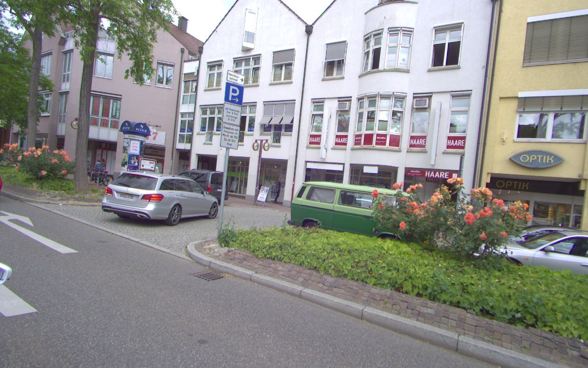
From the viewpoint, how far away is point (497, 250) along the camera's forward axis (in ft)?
15.6

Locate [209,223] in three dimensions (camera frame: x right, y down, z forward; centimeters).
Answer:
(-304, 107, 1076)

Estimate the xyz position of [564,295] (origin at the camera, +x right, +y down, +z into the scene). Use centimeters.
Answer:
(361, 133, 406)

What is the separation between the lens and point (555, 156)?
1318cm

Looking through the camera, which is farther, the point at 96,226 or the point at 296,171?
the point at 296,171

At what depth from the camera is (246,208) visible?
17435 mm

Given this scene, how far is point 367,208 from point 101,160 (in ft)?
96.6

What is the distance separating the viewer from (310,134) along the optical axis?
773 inches

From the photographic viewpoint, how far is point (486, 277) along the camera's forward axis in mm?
4472

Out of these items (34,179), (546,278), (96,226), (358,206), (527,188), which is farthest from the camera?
(527,188)

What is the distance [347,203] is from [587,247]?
641 centimetres

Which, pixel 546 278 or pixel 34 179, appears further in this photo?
pixel 34 179

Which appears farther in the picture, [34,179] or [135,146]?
[135,146]

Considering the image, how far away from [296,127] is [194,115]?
9.92m

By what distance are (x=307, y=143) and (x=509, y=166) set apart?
1089 centimetres

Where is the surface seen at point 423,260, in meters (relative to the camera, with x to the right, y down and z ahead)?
(2.14, 1.10, 5.05)

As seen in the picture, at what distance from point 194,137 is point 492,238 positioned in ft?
78.3

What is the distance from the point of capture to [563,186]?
48.8ft

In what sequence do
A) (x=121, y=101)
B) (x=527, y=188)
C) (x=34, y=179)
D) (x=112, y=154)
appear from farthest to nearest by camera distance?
1. (x=112, y=154)
2. (x=121, y=101)
3. (x=527, y=188)
4. (x=34, y=179)

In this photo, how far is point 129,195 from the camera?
8.26 metres

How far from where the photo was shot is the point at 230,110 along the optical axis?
6495 millimetres

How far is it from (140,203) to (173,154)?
21129 millimetres

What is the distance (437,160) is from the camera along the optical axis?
15672mm
